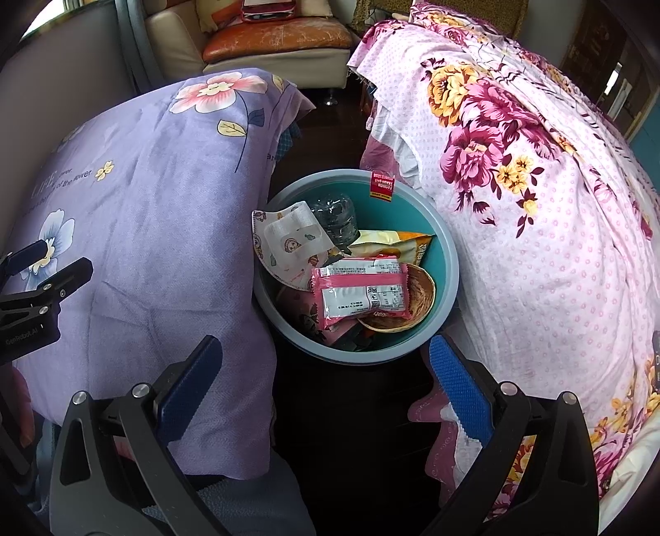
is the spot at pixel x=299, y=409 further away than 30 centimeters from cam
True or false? True
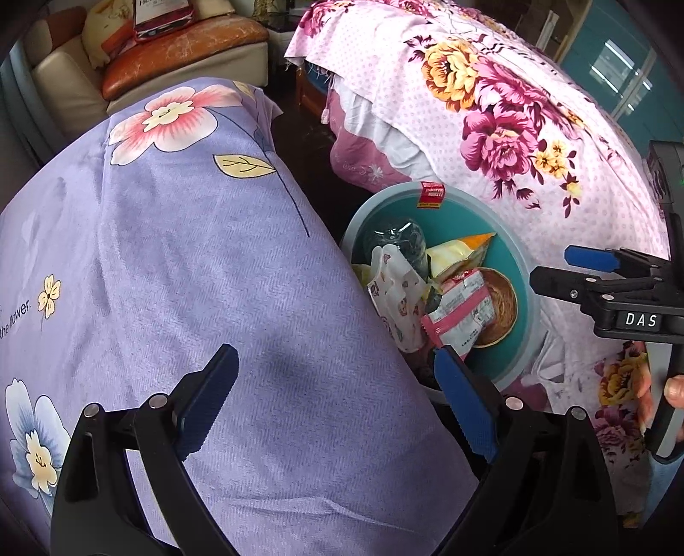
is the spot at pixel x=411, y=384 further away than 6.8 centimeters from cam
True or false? True
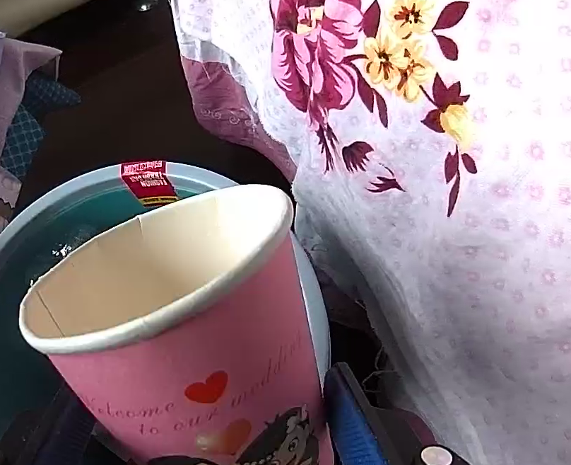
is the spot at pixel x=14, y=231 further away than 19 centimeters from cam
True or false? True
